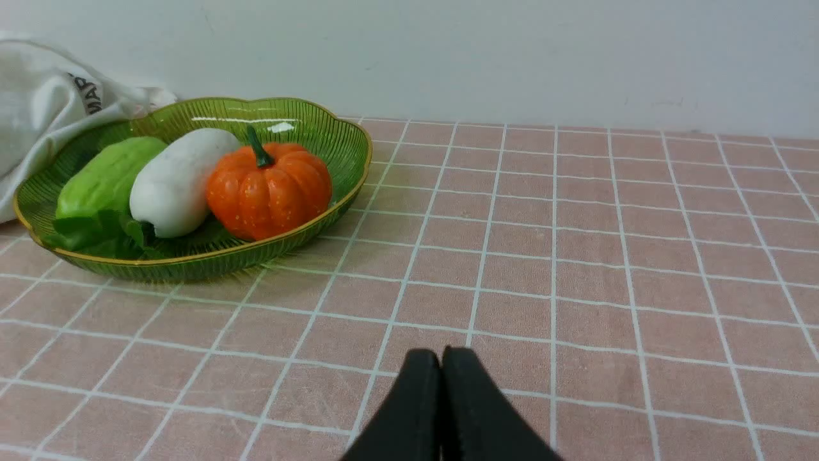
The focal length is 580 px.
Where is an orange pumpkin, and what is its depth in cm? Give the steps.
Pixel: (269, 181)
Edge pixels: (232, 233), (303, 148)
Size in the image = √((303 - 232)² + (233 - 148)²) = 111 px
Physical size ≈ 7.9 cm
Depth = focal length · physical size / size in the image = 580 · 7.9 / 111 = 41.3 cm
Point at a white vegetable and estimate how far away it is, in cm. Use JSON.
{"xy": [169, 203], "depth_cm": 39.3}
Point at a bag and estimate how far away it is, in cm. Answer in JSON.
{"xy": [61, 100], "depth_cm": 46.2}
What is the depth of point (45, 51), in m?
0.497
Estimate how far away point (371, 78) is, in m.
0.576
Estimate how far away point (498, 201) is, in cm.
46.1
